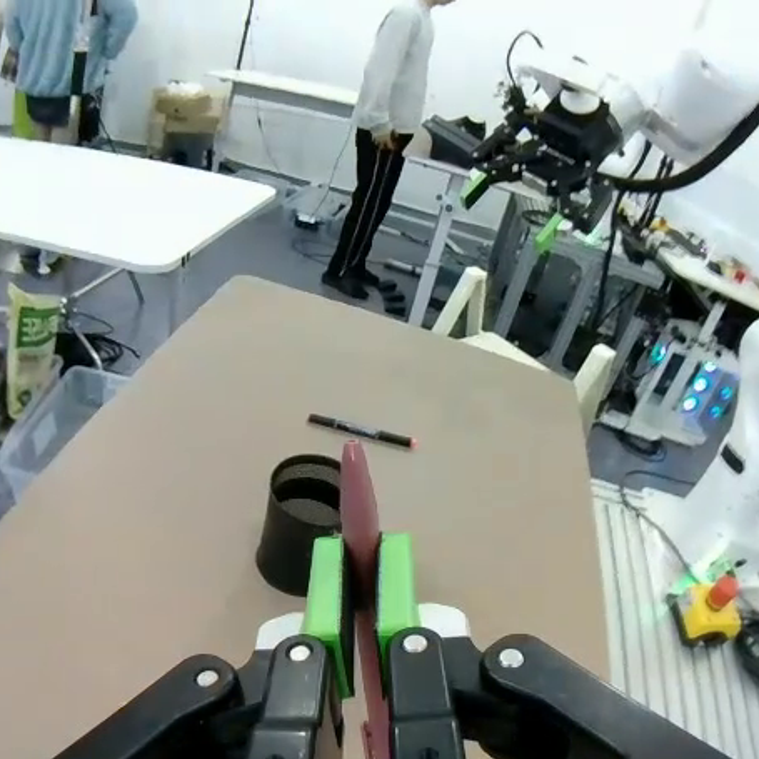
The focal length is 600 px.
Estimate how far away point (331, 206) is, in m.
3.840
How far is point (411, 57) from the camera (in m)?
2.138
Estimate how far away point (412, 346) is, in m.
0.935
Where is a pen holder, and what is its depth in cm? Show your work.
Pixel: (304, 482)
Opposite edges: (289, 593), (313, 456)
Apparent span = √((313 − 289)² + (593 − 456)²) = 139 px
Real span ≈ 12.5 cm
Distance = focal length × real span / apparent span = 600 × 12.5 / 139 = 54.0 cm
